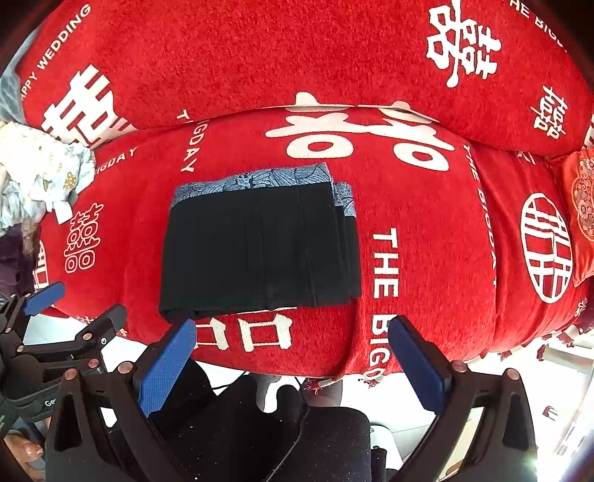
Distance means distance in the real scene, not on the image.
Euclidean distance the spot at [303, 193] to the spot at [218, 115] - 29 cm
nearest pick (the spot at [321, 70], the spot at [218, 115]) - The spot at [321, 70]
the spot at [387, 194] vs the spot at [303, 193] depth delta - 5 cm
the spot at [146, 149] z distance from camera - 45 cm
the spot at [251, 289] camera distance - 28 cm
camera range to the spot at [263, 242] - 29 cm
